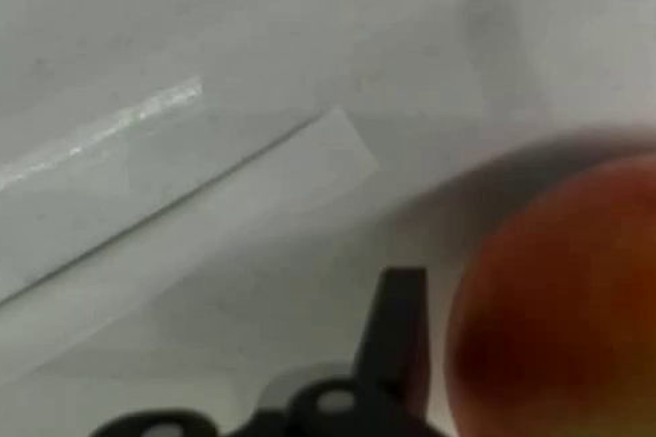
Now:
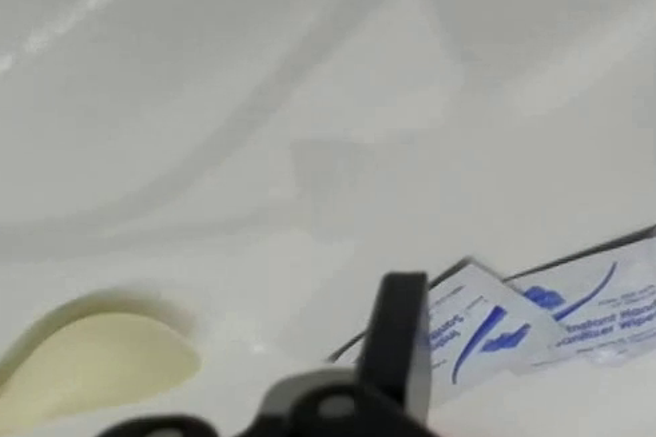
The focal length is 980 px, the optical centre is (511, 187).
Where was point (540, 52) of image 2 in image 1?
out of view
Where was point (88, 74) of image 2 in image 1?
out of view
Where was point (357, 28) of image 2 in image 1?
out of view
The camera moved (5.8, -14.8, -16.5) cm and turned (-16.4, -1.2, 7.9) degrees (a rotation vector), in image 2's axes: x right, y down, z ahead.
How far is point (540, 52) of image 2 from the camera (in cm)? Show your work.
Match in image 1: out of view, so can't triangulate
Depth ≈ 22.4 cm
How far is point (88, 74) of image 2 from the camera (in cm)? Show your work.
Match in image 1: out of view, so can't triangulate
Depth ≈ 19.8 cm
